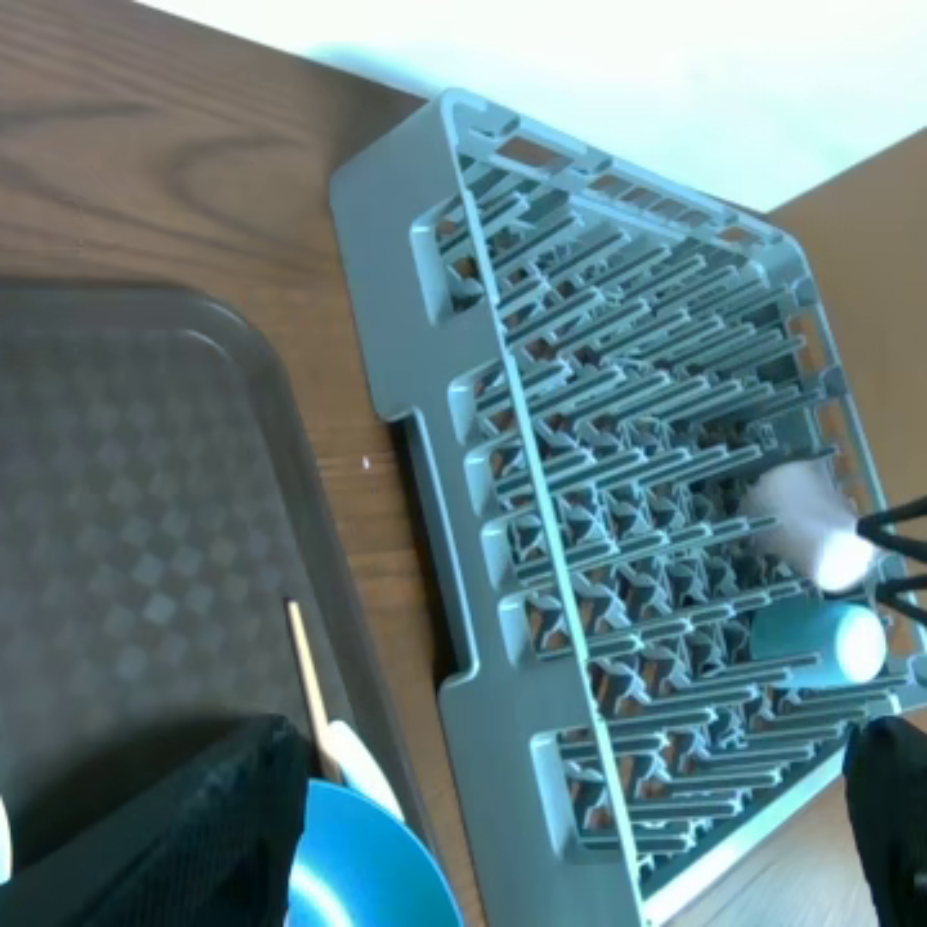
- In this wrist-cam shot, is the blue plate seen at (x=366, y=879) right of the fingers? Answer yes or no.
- no
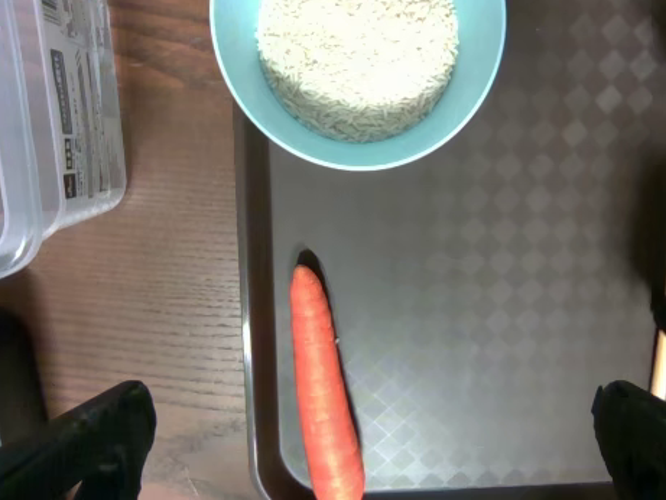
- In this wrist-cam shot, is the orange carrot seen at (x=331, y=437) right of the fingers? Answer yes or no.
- no
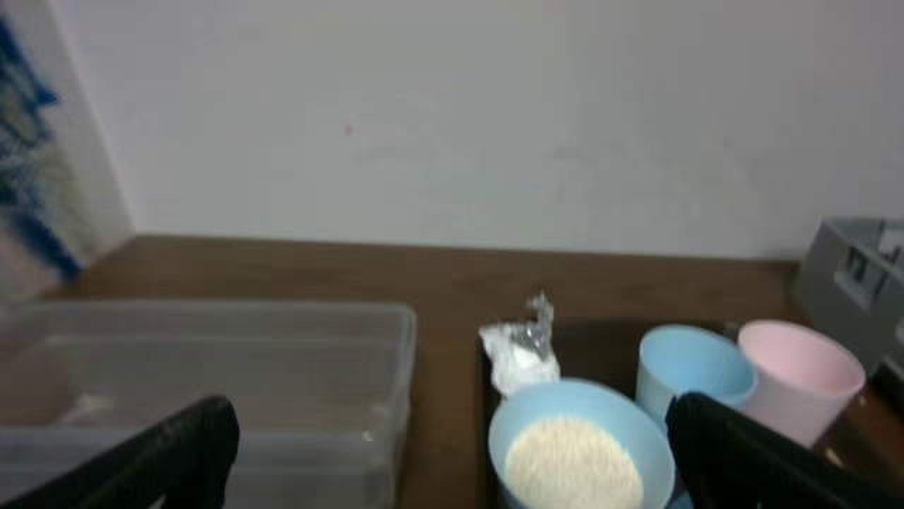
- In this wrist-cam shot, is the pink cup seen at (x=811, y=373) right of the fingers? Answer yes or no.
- yes
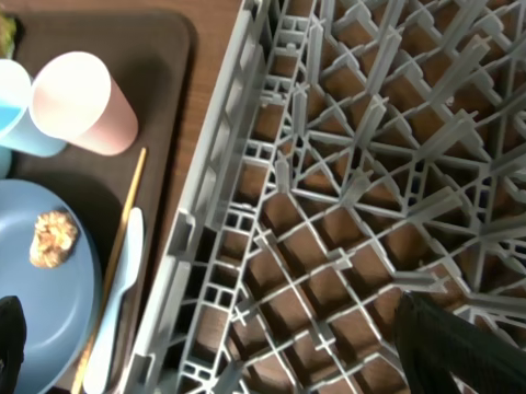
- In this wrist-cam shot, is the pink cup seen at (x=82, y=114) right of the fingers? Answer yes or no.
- no
